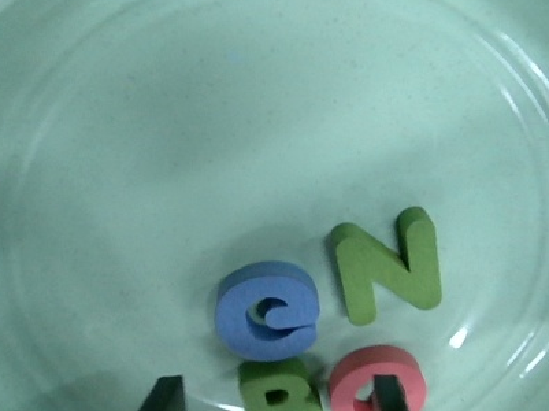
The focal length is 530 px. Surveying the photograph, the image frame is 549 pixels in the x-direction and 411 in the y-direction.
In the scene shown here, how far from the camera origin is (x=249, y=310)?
16.1cm

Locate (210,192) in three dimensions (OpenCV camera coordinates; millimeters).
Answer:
(-17, -4, 148)

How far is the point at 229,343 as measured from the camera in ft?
0.53

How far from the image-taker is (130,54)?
0.426ft

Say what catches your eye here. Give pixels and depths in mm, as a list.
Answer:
- pink-red round letter [345,395]: 173 mm
- mint green plate [37,55]: 121 mm

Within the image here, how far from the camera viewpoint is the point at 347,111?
14.0cm

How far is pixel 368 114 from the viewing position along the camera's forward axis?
0.14 meters

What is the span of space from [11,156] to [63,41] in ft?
0.11

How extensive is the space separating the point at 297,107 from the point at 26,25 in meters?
0.06

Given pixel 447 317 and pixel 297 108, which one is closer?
pixel 297 108

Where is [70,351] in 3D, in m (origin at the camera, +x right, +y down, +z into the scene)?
(-0.062, 0.044, 0.165)

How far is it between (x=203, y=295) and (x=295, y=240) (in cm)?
3.3

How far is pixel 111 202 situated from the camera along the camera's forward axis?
14.7 cm

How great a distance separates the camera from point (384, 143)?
14.4 centimetres

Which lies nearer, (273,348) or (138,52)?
(138,52)

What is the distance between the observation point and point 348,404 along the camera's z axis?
0.573 ft

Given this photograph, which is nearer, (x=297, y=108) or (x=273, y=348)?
(x=297, y=108)

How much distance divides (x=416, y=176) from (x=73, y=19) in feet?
0.31
